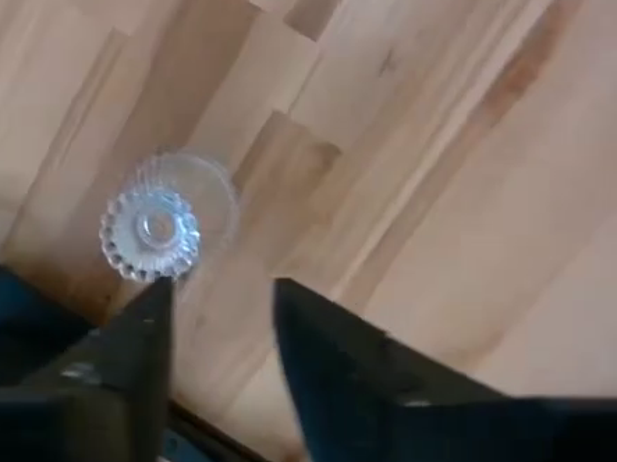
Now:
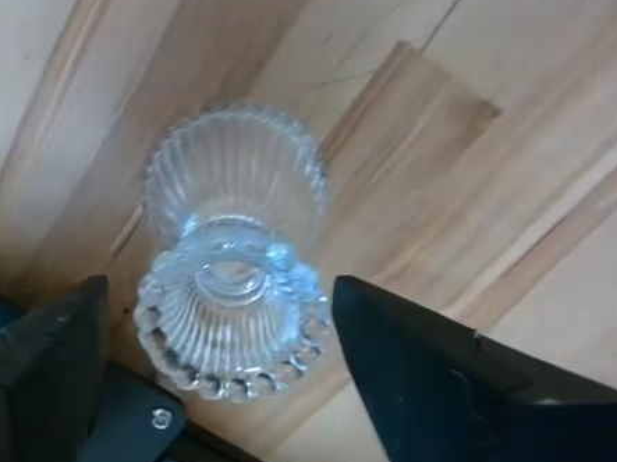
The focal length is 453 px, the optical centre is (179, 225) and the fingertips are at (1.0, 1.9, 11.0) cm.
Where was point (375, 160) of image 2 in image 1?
[269, 184]
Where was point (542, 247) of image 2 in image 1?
[387, 239]
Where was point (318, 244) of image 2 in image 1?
[238, 244]
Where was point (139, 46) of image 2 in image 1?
[117, 116]
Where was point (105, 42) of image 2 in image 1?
[95, 115]
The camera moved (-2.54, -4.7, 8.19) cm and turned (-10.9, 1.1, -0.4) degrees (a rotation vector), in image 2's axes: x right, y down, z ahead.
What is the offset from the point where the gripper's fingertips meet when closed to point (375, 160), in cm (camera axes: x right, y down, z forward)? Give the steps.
Match in image 1: (269, 184)
Lens distortion: small
Corrected for the turn = (269, 184) rotated by (10.9, -1.1, 0.4) degrees = (264, 95)
Disparity in x = 264 - 375 = -111 px
Pixels from centre = 264 - 179 = 85 px
Depth = (focal length * move right - pixels from centre * move ahead) / disparity = (453 * (-2.54) - 85 * 8.19) / (-111) = (-1150.62 - 696.15) / (-111) = -1846.77 / (-111) = 16.6 cm
Right of the camera = (x - centre x) * depth / focal length = (375 - 179) * 16.6 / 453 = 7.2 cm
Down from the camera = (y - centre y) * depth / focal length = (160 - 225) * 16.6 / 453 = -2.4 cm
Offset = (right, down, depth) - fingertips = (7.2, -2.4, 16.6) - (1.0, 1.9, 11.0) = (6.2, -4.3, 5.6) cm
Would the fingertips close on that exact spot? no
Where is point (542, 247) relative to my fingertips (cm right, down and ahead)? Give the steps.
Match in image 1: (387, 239)
Lens distortion: small
Corrected for the turn = (387, 239) rotated by (10.9, -1.1, 0.4) degrees = (379, 154)
Disparity in x = 379 - 542 = -163 px
Pixels from centre = 379 - 179 = 200 px
Depth = (focal length * move right - pixels from centre * move ahead) / disparity = (453 * (-2.54) - 200 * 8.19) / (-163) = (-1150.62 - 1638) / (-163) = -2788.62 / (-163) = 17.1 cm
Right of the camera ~ 13.9 cm
Down from the camera ~ 0.8 cm
Offset = (right, down, depth) - fingertips = (13.9, 0.8, 17.1) - (1.0, 1.9, 11.0) = (12.9, -1.1, 6.1) cm
Would the fingertips close on that exact spot? no
